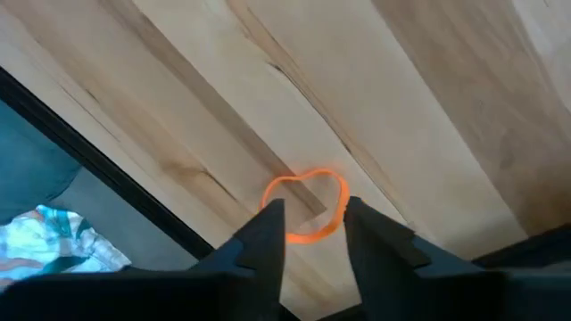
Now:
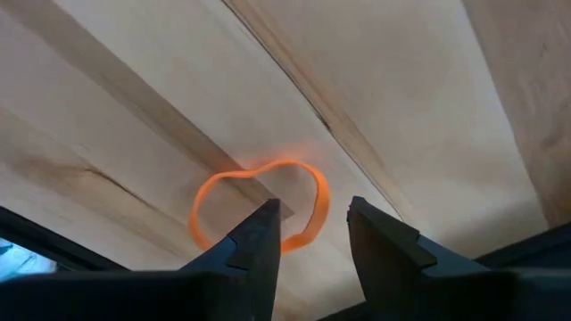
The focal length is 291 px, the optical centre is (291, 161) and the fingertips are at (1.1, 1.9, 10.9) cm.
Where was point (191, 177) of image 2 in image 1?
[262, 179]
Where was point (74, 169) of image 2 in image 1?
[194, 171]
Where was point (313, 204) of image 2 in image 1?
[338, 202]
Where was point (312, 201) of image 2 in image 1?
[338, 199]
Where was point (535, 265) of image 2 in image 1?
[524, 265]
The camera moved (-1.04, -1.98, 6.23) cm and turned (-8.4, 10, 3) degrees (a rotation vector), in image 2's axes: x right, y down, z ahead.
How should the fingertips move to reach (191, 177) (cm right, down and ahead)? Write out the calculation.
In image 1: (262, 179)
Lens distortion: small
Without the rotation = (262, 179) rotated by (8.4, -10, -3) degrees = (209, 139)
Disparity in y = 139 - 177 = -38 px
Pixels from centre = 139 - 161 = -22 px
Depth = (focal length * move down - pixels from centre * move ahead) / disparity = (291 * (-1.98) - (-22) * 6.23) / (-38) = (-576.18 - (-137.06)) / (-38) = -439.12 / (-38) = 11.6 cm
Right of the camera = (x - centre x) * depth / focal length = (191 - 291) * 11.6 / 291 = -4.0 cm
Down from the camera = (y - centre y) * depth / focal length = (177 - 161) * 11.6 / 291 = 0.6 cm
From the fingertips = (right, down, depth) - fingertips = (-4.0, 0.6, 11.6) - (1.1, 1.9, 10.9) = (-5.1, -1.3, 0.7) cm
Between the fingers? no
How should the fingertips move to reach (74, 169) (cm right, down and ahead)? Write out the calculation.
In image 1: (194, 171)
Lens distortion: small
Without the rotation = (194, 171) rotated by (8.4, -10, -3) degrees = (132, 134)
Disparity in x = 132 - 74 = 58 px
Pixels from centre = 132 - 291 = -159 px
Depth = (focal length * move right - pixels from centre * move ahead) / disparity = (291 * (-1.04) - (-159) * 6.23) / 58 = (-302.64 - (-990.57)) / 58 = 687.93 / 58 = 11.9 cm
Right of the camera = (x - centre x) * depth / focal length = (74 - 291) * 11.9 / 291 = -8.9 cm
Down from the camera = (y - centre y) * depth / focal length = (169 - 161) * 11.9 / 291 = 0.3 cm
From the fingertips = (right, down, depth) - fingertips = (-8.9, 0.3, 11.9) - (1.1, 1.9, 10.9) = (-10.0, -1.6, 1.0) cm
Between the fingers? no
